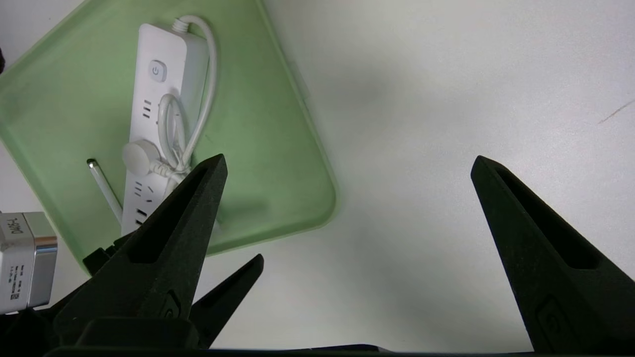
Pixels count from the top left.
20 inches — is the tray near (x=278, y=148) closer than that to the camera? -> yes
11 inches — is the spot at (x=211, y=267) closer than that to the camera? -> no
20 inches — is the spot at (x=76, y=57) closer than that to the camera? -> yes
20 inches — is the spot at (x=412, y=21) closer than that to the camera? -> yes
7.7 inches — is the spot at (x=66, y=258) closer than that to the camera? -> no
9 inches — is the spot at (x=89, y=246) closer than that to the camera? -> no
